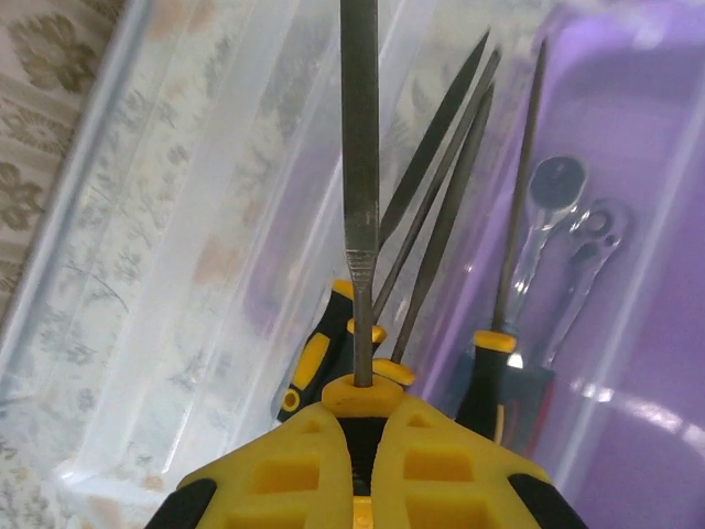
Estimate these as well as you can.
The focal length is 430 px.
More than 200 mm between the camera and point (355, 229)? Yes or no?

No

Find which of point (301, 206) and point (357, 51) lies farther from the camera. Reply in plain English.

Ranking point (301, 206) and point (357, 51) by depth, the farther comes out as point (301, 206).

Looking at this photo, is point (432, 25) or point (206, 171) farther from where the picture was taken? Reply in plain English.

Of point (432, 25) and point (206, 171), the one sitting further away is point (206, 171).

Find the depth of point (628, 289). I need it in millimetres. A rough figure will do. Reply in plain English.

The range from the camera to point (628, 289) is 201 mm.

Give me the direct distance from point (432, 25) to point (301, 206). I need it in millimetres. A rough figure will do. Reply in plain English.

The vector from point (432, 25) to point (301, 206) has a length of 139 mm.

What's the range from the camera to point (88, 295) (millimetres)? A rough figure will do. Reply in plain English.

The distance between the lens and point (88, 295) is 346 mm.

